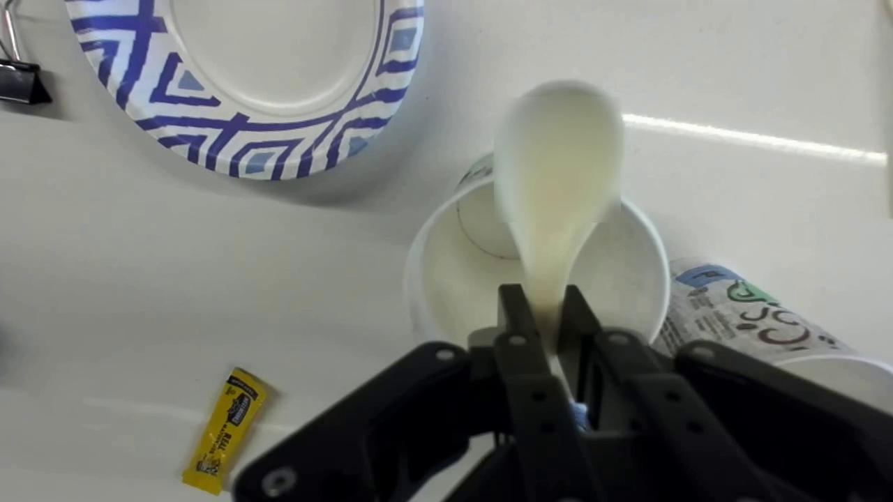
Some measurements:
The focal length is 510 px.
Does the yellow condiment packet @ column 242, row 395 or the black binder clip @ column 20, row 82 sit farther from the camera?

yellow condiment packet

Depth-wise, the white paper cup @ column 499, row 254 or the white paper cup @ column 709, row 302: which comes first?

white paper cup @ column 709, row 302

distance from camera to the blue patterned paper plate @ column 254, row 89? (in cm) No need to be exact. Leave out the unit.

26

